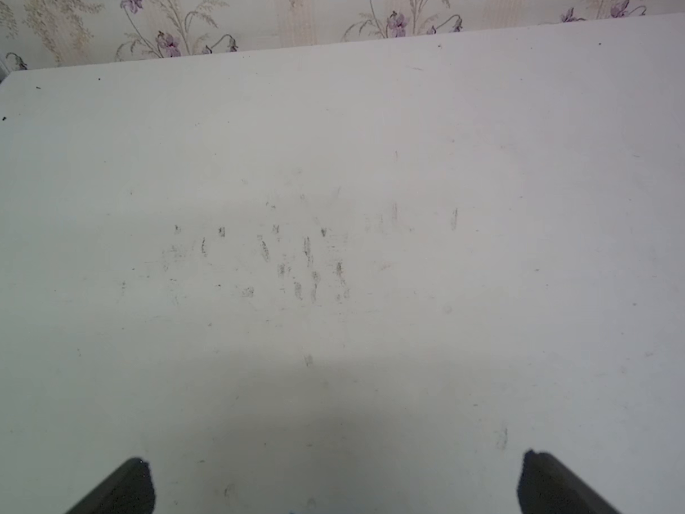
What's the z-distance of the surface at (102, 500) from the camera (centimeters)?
7.7 centimeters.

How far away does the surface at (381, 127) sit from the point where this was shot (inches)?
11.4 inches.

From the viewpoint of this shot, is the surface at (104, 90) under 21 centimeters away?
No.

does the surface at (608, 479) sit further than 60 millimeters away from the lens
Yes.

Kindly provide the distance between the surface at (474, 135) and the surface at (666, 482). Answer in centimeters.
21.4 centimeters.

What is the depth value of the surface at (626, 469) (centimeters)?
15.4 centimeters.

